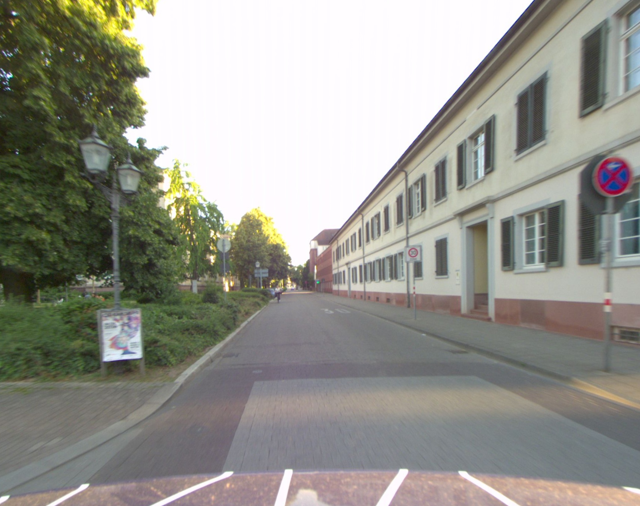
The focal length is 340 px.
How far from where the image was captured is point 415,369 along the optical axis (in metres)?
6.86

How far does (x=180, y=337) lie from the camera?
8568mm

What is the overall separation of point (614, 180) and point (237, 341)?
377 inches

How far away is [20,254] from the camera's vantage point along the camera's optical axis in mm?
9672

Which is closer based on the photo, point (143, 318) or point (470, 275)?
point (143, 318)

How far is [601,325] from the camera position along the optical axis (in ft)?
25.6

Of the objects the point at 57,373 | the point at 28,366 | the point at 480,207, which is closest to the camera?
the point at 28,366

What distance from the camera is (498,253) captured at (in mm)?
11686

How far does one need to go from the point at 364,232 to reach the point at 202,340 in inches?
942

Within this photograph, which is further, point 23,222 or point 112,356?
point 23,222

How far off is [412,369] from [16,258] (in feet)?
37.9

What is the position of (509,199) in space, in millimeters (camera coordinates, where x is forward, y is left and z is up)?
(11244, -5686, 1510)

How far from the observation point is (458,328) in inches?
447

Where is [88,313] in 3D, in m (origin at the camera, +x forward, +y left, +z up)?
(7.72, 5.69, -1.46)

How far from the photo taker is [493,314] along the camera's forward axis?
1176 centimetres

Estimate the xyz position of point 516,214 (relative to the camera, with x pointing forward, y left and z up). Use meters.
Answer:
(10.84, -5.71, 1.05)

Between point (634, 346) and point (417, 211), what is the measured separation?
12.8m

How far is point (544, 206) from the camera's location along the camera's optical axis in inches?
385

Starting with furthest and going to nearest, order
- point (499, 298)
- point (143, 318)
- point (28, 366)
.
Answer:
1. point (499, 298)
2. point (143, 318)
3. point (28, 366)

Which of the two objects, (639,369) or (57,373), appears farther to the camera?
(639,369)

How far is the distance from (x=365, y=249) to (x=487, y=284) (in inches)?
704

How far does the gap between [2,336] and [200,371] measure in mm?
3741

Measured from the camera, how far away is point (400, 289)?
21.5 m
